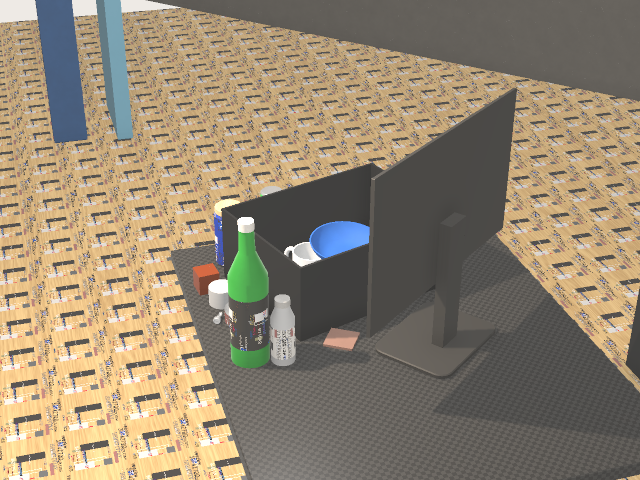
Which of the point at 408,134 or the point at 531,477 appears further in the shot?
the point at 408,134

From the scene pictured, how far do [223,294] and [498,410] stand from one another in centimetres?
62.0

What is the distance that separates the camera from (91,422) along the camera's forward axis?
3.062 meters

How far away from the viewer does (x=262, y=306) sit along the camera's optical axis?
1.956 m

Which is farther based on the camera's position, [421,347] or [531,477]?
[421,347]

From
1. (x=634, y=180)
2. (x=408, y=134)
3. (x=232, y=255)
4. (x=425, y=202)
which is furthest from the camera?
(x=408, y=134)

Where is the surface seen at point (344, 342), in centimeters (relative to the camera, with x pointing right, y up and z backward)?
(4.9, -20.3, -207.8)

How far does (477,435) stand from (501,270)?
22.65 inches

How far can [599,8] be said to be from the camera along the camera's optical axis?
516.4 cm

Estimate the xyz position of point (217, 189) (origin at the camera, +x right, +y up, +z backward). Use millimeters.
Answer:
(-428, 211, -4381)

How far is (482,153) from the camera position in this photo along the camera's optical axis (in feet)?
6.565

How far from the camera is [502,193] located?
7.019ft

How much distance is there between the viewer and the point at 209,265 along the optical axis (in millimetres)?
2256

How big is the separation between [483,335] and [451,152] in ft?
1.354

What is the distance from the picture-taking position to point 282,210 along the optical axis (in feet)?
7.590

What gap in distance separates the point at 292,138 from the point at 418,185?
10.024 feet

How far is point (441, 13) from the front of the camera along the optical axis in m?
5.638
